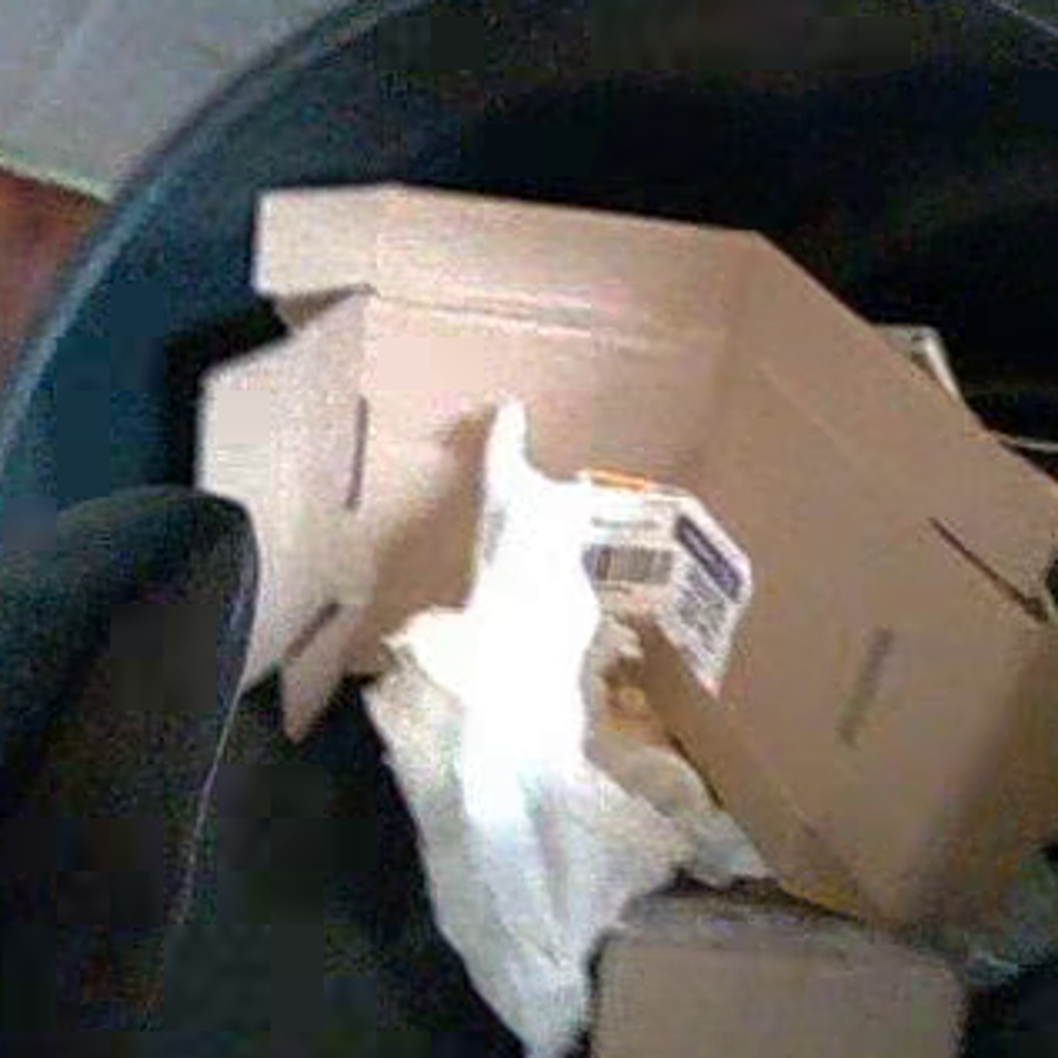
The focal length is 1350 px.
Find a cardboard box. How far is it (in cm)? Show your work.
Position in the image: (782, 1026)
Endpoints: (600, 1007), (962, 1035)
Span in the image = sqrt((962 - 600)**2 + (1035 - 1007)**2) = 363 px
True span ~ 8.0 cm
Distance = focal length * true span / span in the image = 1350 * 8.0 / 363 = 29.8 cm
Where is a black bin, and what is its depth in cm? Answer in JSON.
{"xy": [539, 91], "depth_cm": 32.8}
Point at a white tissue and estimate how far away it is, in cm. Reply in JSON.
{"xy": [539, 846], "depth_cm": 33.9}
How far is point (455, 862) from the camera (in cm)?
34.2
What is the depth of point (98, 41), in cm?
49.8
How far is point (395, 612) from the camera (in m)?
0.377
